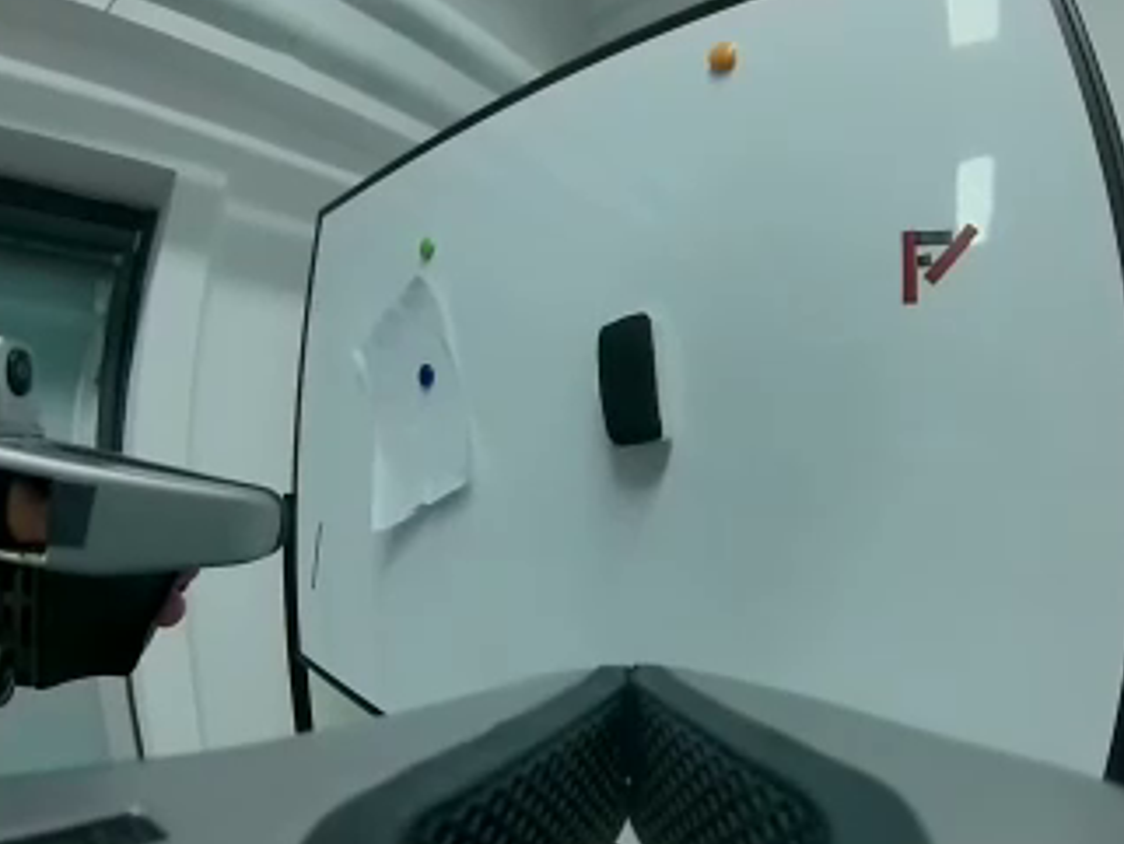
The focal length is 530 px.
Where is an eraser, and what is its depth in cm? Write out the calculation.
Position in the image: (632, 379)
Edge pixels: (622, 318), (635, 447)
Apparent size = sqrt((635 - 622)^2 + (447 - 318)^2) = 130 px
Physical size ≈ 11.5 cm
Depth = focal length * physical size / apparent size = 530 * 11.5 / 130 = 46.9 cm
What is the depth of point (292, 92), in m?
1.006
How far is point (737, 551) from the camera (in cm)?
42.3
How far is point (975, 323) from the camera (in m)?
0.337
